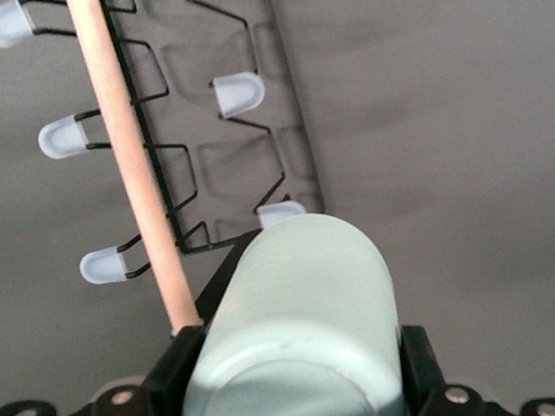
**which one is more distant the spot at (201, 334) or the spot at (474, 155)**
the spot at (474, 155)

**I'm trying to figure out if the tapered mint cup near (296, 365) or the spot at (181, 63) is closer to the camera. Which?**
the tapered mint cup near (296, 365)

